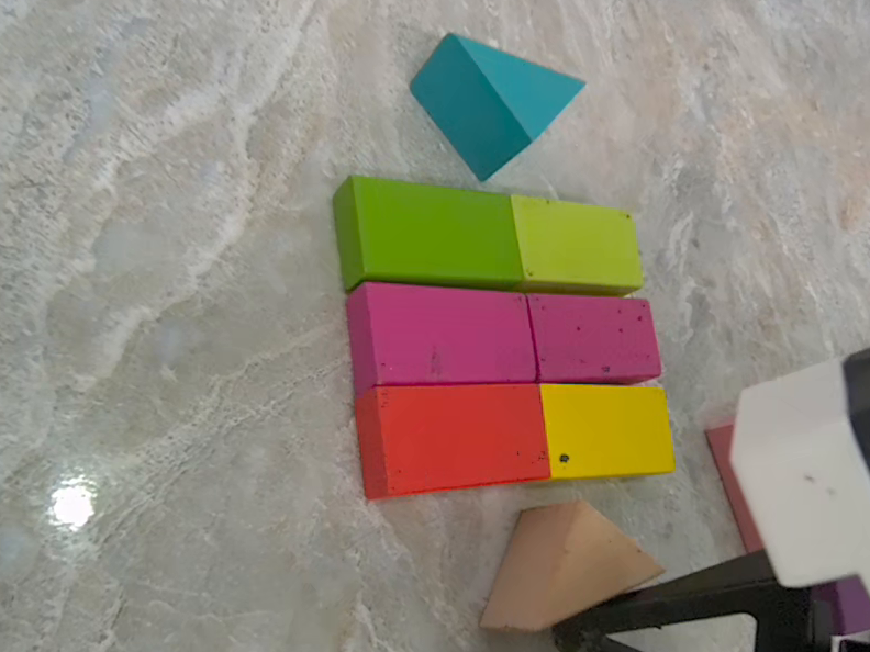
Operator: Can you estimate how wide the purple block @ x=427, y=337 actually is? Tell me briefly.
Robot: The width across the purple block @ x=427, y=337 works out to 28 mm.
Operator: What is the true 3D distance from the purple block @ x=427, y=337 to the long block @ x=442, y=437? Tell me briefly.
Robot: Going straight from the purple block @ x=427, y=337 to the long block @ x=442, y=437 covers 28 mm.
